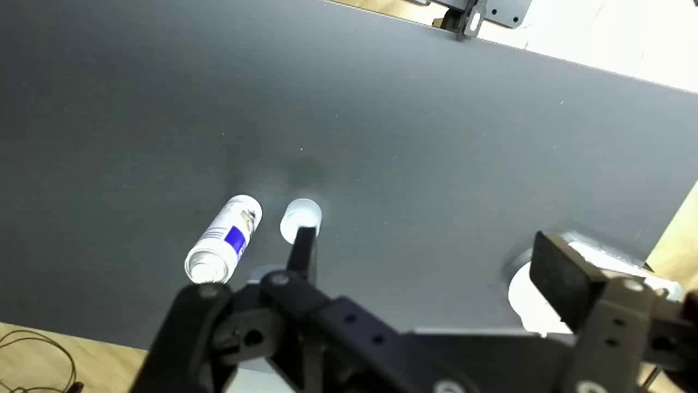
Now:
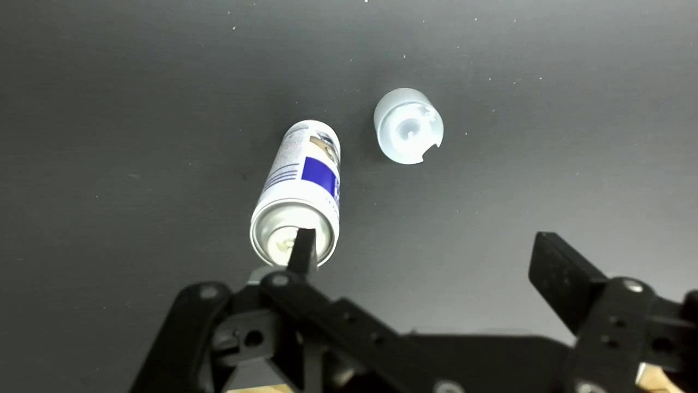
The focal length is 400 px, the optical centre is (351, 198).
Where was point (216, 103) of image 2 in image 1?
[196, 166]
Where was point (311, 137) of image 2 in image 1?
[242, 211]
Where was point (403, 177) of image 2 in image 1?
hidden
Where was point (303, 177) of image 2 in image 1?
[225, 239]
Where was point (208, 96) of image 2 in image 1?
[192, 161]
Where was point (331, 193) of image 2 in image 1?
[237, 254]
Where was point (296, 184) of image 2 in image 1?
[219, 242]
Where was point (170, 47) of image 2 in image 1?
[181, 128]
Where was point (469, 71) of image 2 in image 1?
[348, 205]
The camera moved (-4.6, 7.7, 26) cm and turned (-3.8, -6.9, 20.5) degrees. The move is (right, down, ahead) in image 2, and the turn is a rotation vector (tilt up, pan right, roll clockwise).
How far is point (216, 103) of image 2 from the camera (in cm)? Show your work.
Same point in image 1: (196, 166)
Lens distortion: small
Without the rotation = (196, 166) rotated by (3.8, 6.9, -20.5) degrees = (242, 188)
Parallax in y = 188 - 103 = 85 px
Pixels from centre = 188 - 198 = -10 px
Depth = (focal length × move down - pixels from centre × move ahead) / parallax = (400 × 7.7 - (-10) × 26) / 85 = (3080 - (-260)) / 85 = 3340 / 85 = 39.3 cm
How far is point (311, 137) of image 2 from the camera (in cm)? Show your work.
Same point in image 1: (242, 211)
Lens distortion: small
Without the rotation = (242, 211) rotated by (3.8, 6.9, -20.5) degrees = (298, 213)
Parallax in y = 213 - 137 = 76 px
Pixels from centre = 213 - 198 = 15 px
Depth = (focal length × move down - pixels from centre × move ahead) / parallax = (400 × 7.7 - 15 × 26) / 76 = (3080 - 390) / 76 = 2690 / 76 = 35.4 cm
